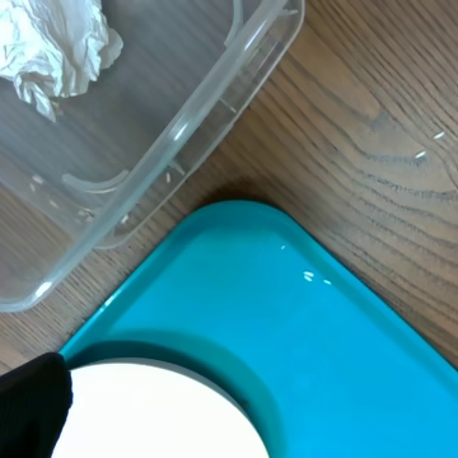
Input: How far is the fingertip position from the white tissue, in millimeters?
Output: 181 mm away.
